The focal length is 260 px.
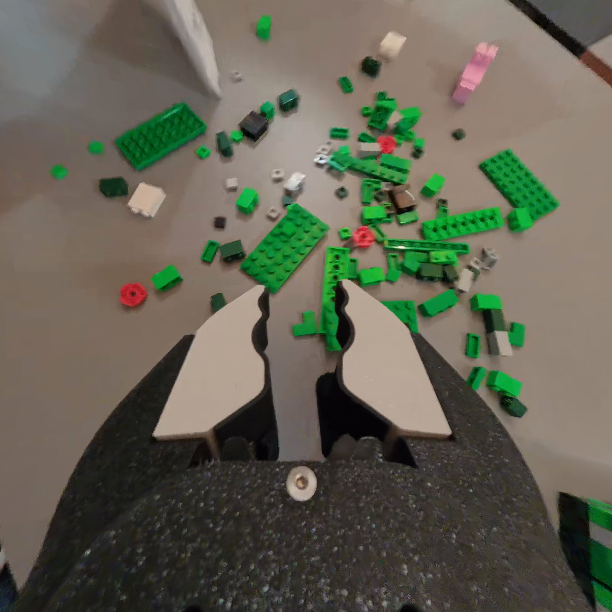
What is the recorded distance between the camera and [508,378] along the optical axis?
0.17 meters

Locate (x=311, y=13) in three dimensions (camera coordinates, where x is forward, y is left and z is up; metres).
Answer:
(0.254, -0.006, 0.290)

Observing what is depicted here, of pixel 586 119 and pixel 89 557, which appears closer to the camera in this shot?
pixel 89 557

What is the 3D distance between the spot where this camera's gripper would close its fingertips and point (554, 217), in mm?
221

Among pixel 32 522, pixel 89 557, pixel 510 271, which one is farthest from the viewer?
pixel 510 271

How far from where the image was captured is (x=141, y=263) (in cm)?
18.2

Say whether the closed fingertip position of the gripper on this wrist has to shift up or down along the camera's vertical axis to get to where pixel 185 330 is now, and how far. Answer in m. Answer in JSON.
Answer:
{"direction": "down", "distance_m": 0.026}

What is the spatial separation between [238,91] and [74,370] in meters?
0.25

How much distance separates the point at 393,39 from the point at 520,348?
0.958 feet

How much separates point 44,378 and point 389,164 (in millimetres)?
282

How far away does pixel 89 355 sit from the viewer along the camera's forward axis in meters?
0.16

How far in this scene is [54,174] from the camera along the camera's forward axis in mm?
191

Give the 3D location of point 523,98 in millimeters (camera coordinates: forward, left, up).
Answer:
(240, -203, 194)

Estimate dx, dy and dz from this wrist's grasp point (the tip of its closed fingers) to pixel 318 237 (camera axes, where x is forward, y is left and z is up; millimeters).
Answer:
(43, -10, 40)

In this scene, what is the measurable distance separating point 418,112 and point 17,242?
324 millimetres

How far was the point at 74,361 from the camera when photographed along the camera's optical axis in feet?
0.53

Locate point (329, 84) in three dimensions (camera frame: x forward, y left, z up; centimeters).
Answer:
(23.3, -2.2, 20.1)

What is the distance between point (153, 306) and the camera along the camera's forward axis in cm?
17.5

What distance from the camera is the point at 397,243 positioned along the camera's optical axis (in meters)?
0.19

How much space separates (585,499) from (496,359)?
8.4 centimetres

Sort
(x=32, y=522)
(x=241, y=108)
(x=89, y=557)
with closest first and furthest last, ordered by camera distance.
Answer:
(x=89, y=557), (x=32, y=522), (x=241, y=108)

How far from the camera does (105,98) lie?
0.708 ft

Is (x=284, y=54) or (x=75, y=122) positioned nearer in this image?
(x=75, y=122)

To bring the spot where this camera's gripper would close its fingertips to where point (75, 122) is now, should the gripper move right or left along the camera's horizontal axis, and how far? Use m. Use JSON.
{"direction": "left", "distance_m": 0.186}

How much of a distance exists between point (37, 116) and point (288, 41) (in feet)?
0.74

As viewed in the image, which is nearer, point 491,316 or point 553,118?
point 491,316

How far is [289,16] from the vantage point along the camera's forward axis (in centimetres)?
25.2
